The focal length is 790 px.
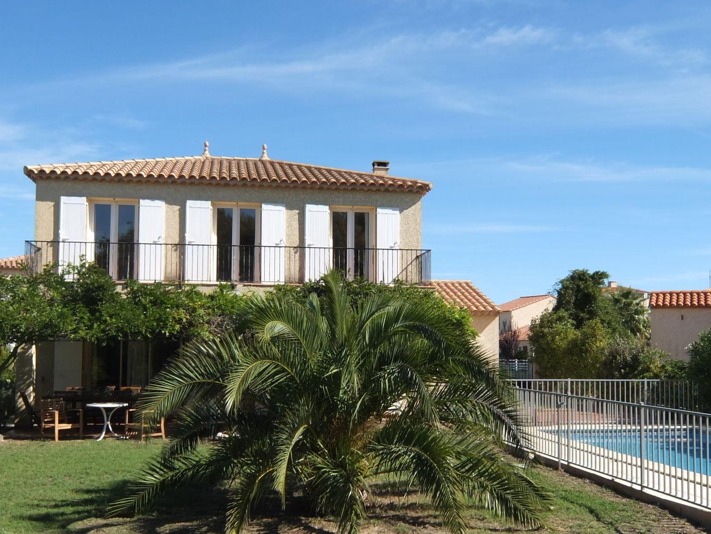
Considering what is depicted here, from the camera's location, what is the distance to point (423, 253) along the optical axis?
2134cm

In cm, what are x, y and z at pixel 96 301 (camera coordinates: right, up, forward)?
(-565, -76, 1746)

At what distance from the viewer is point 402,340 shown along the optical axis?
8617 mm

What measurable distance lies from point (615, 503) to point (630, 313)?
34291 mm

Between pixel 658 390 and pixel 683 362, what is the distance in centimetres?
293

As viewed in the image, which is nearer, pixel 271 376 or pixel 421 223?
pixel 271 376

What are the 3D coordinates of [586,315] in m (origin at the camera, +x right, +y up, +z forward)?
(11.26, -2.39, 38.30)

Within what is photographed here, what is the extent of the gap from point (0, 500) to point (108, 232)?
11.4 m

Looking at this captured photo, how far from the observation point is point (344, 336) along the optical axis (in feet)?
28.1

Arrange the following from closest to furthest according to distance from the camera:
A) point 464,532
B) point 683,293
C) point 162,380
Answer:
point 464,532 → point 162,380 → point 683,293

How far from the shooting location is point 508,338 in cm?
5053

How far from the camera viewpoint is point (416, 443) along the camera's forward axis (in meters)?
8.00

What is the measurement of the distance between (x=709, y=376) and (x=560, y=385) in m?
3.37

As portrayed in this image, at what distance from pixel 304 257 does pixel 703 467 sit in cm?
1363

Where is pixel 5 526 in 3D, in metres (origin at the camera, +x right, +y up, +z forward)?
(-3.81, -2.83, 8.66)

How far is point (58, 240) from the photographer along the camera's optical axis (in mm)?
19986

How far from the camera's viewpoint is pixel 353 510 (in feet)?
24.3

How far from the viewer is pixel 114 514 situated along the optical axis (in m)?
9.07

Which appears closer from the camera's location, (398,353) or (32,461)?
(398,353)

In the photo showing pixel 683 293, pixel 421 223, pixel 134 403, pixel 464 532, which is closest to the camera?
pixel 464 532

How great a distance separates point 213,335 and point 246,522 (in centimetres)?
985

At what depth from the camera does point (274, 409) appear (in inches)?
335

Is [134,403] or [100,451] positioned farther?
[134,403]
